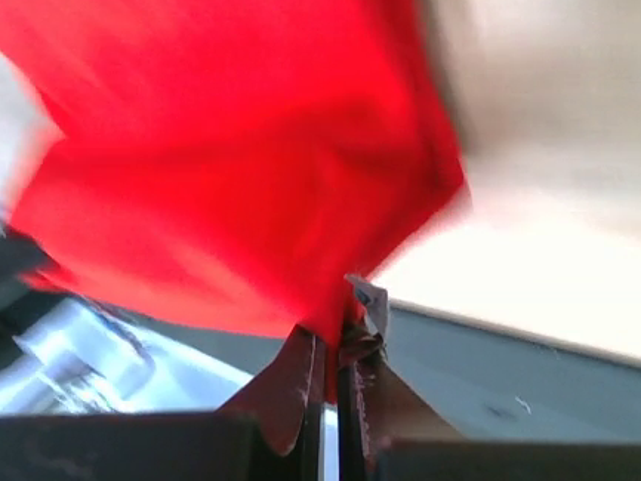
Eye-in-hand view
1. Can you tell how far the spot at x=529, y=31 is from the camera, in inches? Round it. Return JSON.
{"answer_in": 5}
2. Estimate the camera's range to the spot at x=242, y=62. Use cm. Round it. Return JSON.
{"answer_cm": 18}
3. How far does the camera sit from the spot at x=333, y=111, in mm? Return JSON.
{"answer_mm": 174}
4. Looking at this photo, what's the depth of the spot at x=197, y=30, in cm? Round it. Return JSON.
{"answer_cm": 18}
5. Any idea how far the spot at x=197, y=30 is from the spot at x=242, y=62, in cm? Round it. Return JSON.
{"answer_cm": 2}
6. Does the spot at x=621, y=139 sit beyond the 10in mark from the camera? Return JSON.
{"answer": false}
